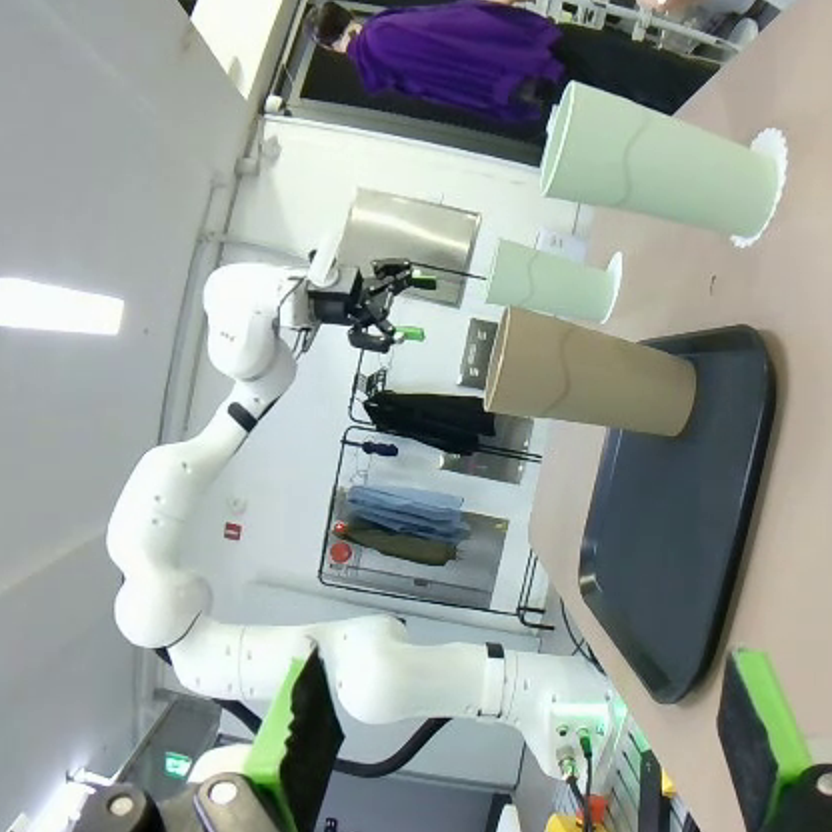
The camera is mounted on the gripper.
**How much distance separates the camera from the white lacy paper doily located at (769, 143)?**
0.483 m

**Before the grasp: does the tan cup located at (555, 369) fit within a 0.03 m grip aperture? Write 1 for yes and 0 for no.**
0

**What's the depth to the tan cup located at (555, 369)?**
0.531 m

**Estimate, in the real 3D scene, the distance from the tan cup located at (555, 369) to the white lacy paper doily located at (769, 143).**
0.238 m

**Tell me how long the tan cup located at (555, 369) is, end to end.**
0.160 m

